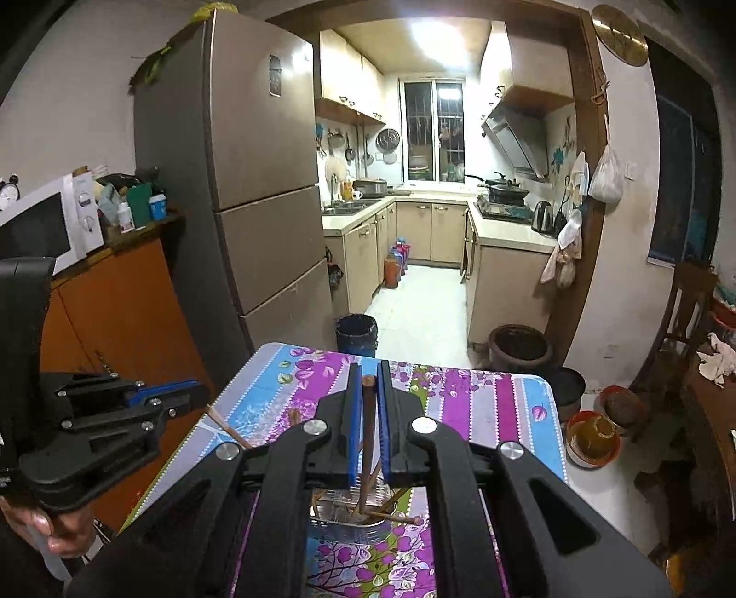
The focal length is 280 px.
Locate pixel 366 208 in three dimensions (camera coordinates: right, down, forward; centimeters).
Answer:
(-2.6, -81.2, 230.3)

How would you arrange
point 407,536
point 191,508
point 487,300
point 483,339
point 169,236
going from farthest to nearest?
point 483,339
point 487,300
point 169,236
point 407,536
point 191,508

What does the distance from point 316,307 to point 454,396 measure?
2.831ft

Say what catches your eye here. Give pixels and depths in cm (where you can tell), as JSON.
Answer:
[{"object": "dark chopstick", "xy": [366, 433]}, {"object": "metal utensil holder", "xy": [349, 525], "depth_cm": 24.3}, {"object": "bin", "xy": [356, 334]}, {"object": "clay pot", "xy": [520, 349], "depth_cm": 150.9}]

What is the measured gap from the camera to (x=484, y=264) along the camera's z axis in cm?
148.9

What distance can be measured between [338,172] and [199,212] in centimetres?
220.3

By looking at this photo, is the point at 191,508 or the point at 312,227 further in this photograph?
the point at 312,227

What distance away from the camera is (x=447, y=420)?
0.526 meters

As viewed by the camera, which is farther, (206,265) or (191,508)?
(206,265)

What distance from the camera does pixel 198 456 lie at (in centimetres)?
43.9

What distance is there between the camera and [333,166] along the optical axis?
256.5cm

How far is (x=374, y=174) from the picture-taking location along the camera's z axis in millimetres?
3206

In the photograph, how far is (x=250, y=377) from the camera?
657 millimetres

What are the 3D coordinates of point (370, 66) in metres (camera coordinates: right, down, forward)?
(0.011, -2.403, 2.114)

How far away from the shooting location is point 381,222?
7.981 feet

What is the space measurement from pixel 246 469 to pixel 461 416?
0.548 meters

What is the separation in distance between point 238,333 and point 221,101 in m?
0.779

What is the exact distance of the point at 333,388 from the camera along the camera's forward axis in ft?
2.048
